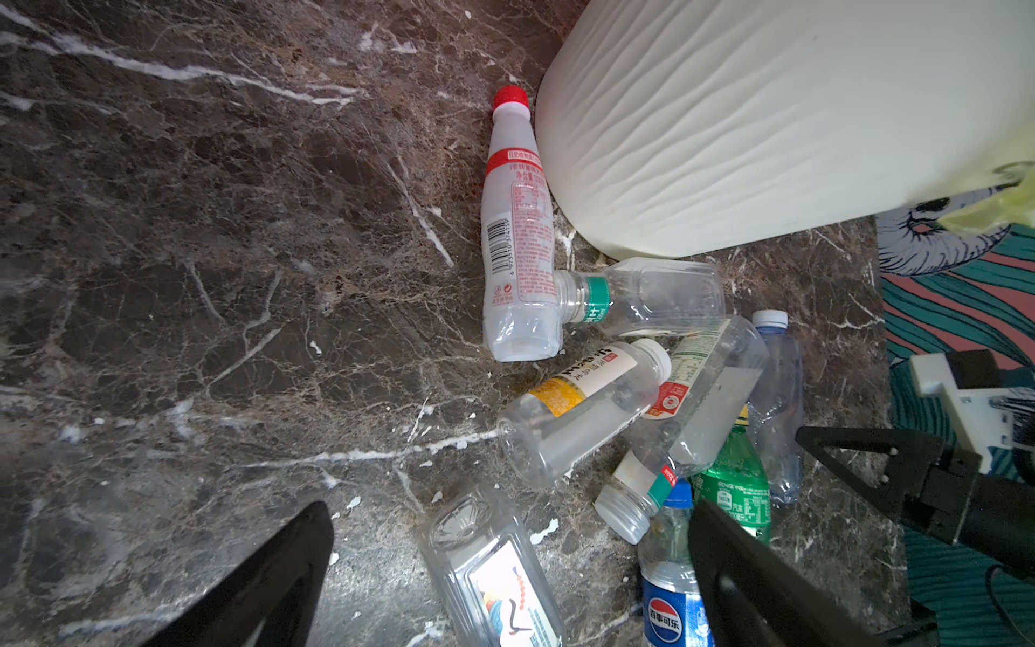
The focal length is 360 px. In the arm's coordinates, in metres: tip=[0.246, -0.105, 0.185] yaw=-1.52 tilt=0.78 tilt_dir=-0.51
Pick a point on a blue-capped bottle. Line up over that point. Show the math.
Blue-capped bottle: pixel (674, 607)
Where the gripper would land: (390, 435)
Gap right in the image: about 0.208 m
Gap up in the image: about -0.128 m
Image right, in the arm's axes = (cos(yaw), sin(yaw)) = (cos(-1.52), sin(-1.52)) = (0.051, -0.999)
Image up, in the arm's axes = (-sin(yaw), cos(yaw)) = (0.999, 0.051)
Move = gap right * image right + gap up * image up = 0.208 * (0.051, -0.999) + (-0.128) * (0.999, 0.051) = (-0.117, -0.214) m
Goal = tip + move = (0.246, -0.105) + (-0.117, -0.214) = (0.129, -0.319) m
Distance to move = sqrt((-0.117)^2 + (-0.214)^2) = 0.244 m
Lined up before the move (within 0.02 m)? 0.244 >= 0.02, so no
